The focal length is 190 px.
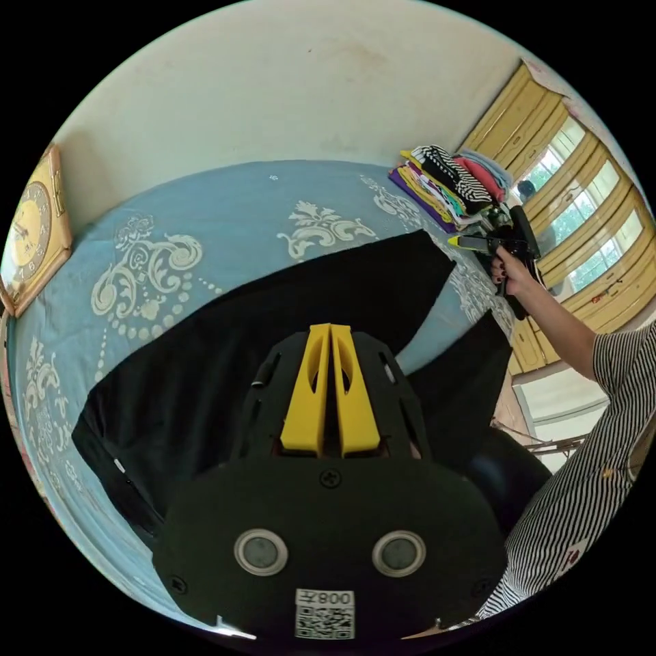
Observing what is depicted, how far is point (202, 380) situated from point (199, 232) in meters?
0.244

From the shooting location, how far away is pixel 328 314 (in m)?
0.267

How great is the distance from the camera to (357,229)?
37.3cm

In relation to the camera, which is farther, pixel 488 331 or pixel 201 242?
pixel 488 331

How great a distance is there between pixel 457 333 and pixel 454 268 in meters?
0.222

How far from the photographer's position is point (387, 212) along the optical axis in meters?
0.453

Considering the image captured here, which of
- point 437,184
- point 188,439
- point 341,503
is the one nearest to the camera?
point 341,503

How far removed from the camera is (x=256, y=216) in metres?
0.300

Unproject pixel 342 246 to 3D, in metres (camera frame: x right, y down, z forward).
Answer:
(0.021, -0.162, 0.336)

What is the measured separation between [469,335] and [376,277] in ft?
0.783

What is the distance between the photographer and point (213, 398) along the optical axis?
0.178m

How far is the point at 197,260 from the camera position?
0.769 feet

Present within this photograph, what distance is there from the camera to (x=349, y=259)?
1.062ft

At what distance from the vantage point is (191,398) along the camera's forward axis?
168 mm

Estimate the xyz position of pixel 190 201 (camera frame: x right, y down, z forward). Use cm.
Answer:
(-27.9, -26.5, 26.8)

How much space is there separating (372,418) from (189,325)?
228mm

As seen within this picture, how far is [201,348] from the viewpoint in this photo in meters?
0.191

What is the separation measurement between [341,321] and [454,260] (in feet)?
1.478

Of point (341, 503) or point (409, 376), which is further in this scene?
point (409, 376)

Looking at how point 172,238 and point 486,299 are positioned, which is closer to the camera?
point 172,238

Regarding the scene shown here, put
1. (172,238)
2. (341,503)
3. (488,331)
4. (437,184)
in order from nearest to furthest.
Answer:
(341,503), (172,238), (488,331), (437,184)

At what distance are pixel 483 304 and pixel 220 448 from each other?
648 mm

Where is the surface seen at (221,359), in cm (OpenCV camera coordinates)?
(-12.3, 2.9, 19.6)
